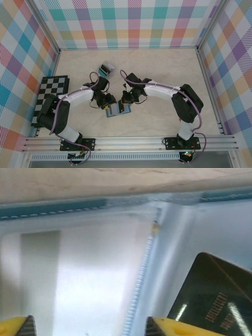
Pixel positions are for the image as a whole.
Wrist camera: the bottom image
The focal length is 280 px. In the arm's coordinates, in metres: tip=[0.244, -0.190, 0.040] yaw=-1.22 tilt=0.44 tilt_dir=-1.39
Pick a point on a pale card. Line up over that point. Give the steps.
Pale card: at (51, 290)
Going straight down, the gripper lands at: (72, 300)
Error right in the image ~ -0.008 m
Error up in the image ~ 0.008 m
Image right, in the arm's axes = (cos(yaw), sin(yaw)) = (cos(-1.22), sin(-1.22)) = (0.344, -0.939)
Image up, in the arm's axes = (-sin(yaw), cos(yaw)) = (0.939, 0.344)
Move = error right * image right + error up * image up = -0.008 * (0.344, -0.939) + 0.008 * (0.939, 0.344) = (0.005, 0.010) m
Target = tip + move = (0.244, -0.190) + (0.005, 0.010) = (0.249, -0.180) m
Length of the move = sqrt(0.005**2 + 0.010**2) = 0.011 m
Lined up already (within 0.02 m)? 0.011 < 0.02, so yes
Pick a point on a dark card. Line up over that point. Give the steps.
Dark card: at (240, 311)
Going straight down, the gripper lands at: (72, 300)
Error right in the image ~ 0.052 m
Error up in the image ~ 0.001 m
Image right, in the arm's axes = (cos(yaw), sin(yaw)) = (cos(-1.22), sin(-1.22)) = (0.344, -0.939)
Image up, in the arm's axes = (-sin(yaw), cos(yaw)) = (0.939, 0.344)
Move = error right * image right + error up * image up = 0.052 * (0.344, -0.939) + 0.001 * (0.939, 0.344) = (0.019, -0.048) m
Target = tip + move = (0.244, -0.190) + (0.019, -0.048) = (0.263, -0.238) m
Length of the move = sqrt(0.019**2 + (-0.048)**2) = 0.052 m
Lined up already (within 0.02 m)? 0.052 >= 0.02, so no
